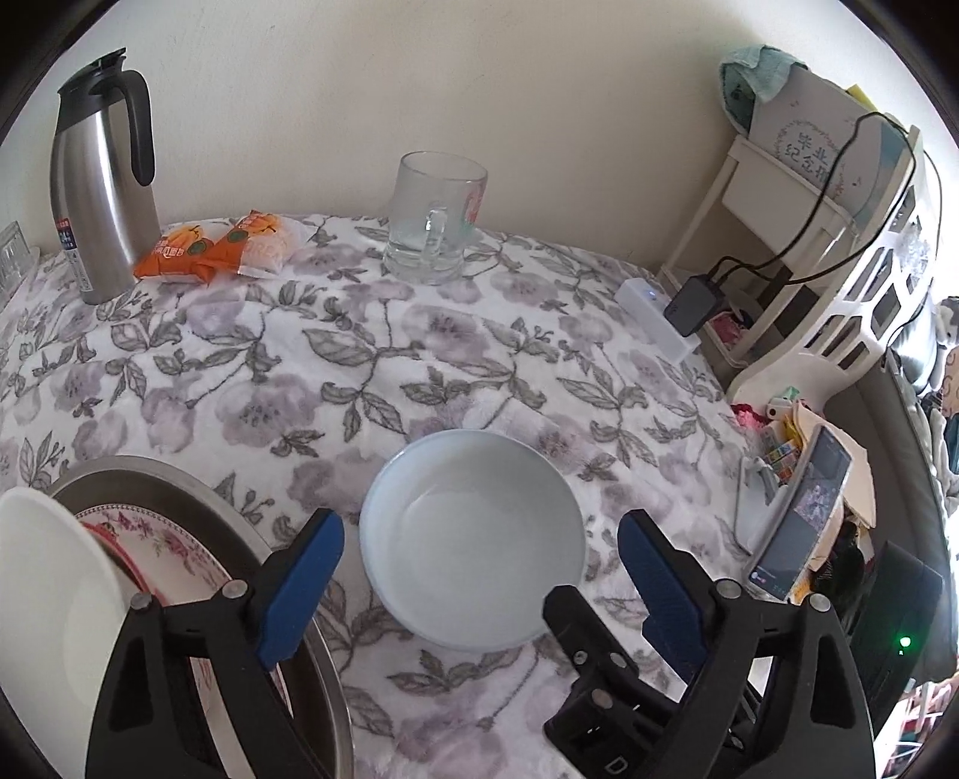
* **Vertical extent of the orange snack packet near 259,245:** 4.0 centimeters
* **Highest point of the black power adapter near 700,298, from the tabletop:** 9.5 centimeters
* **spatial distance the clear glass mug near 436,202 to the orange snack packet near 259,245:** 16.5 centimeters
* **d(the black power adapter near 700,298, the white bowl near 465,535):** 33.8 centimeters
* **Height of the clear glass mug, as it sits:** 10.9 centimeters
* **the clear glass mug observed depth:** 26.6 centimeters
